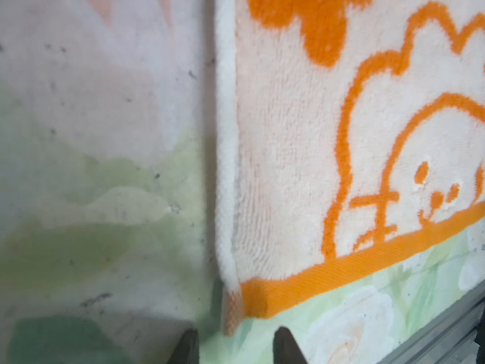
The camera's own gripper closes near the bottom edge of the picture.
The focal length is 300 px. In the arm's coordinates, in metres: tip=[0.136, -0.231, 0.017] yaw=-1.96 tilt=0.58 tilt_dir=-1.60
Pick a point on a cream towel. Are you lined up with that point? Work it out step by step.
Cream towel: at (384, 48)
Going straight down, the gripper lands at: (221, 332)
Error right in the picture ≈ 0.063 m
Error up in the picture ≈ 0.087 m
Picture right, in the arm's axes = (cos(yaw), sin(yaw)) = (cos(-1.96), sin(-1.96)) = (-0.379, -0.925)
Picture up, in the arm's axes = (-sin(yaw), cos(yaw)) = (0.925, -0.379)
Move = error right × picture right + error up × picture up = 0.063 × (-0.379, -0.925) + 0.087 × (0.925, -0.379) = (0.057, -0.091) m
New position = tip + move = (0.136, -0.231) + (0.057, -0.091) = (0.193, -0.322) m
Distance to move = √(0.057² + (-0.091)²) = 0.107 m
Lined up (within 0.02 m)? 0.107 ≥ 0.02, so no
